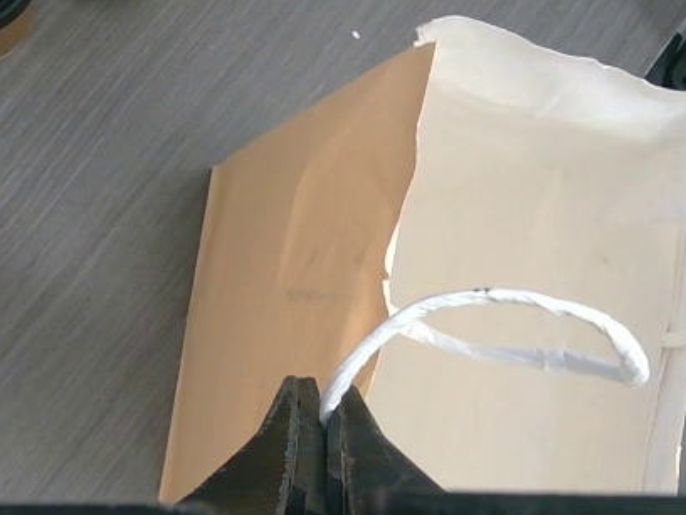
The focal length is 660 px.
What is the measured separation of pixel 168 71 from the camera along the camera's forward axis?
0.40 m

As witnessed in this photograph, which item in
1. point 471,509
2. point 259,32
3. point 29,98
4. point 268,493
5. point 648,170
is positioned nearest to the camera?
point 471,509

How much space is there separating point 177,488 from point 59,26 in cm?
27.1

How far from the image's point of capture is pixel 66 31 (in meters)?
0.38

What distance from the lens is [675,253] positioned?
0.20 meters

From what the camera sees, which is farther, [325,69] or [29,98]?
[325,69]

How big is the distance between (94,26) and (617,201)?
1.013 ft

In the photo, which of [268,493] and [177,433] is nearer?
[268,493]

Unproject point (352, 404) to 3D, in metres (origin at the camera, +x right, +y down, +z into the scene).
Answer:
(0.002, 0.027, 0.122)

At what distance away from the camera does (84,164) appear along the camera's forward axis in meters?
0.39

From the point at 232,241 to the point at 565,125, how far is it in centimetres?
15.7

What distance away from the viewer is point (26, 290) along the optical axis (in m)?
0.37

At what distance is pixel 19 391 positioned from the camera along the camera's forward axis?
37.0 cm

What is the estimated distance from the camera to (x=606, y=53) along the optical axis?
1.701 ft

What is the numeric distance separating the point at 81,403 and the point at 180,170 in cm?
15.1

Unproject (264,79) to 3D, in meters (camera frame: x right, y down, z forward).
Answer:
(-0.049, -0.111, 0.423)

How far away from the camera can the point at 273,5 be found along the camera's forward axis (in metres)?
0.43

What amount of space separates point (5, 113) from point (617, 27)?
1.435 feet

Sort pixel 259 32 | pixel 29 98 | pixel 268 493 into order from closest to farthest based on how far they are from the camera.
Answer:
1. pixel 268 493
2. pixel 29 98
3. pixel 259 32

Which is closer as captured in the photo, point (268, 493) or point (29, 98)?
point (268, 493)

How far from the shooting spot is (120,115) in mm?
392

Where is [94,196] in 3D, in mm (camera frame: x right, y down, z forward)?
(-145, -35, 386)
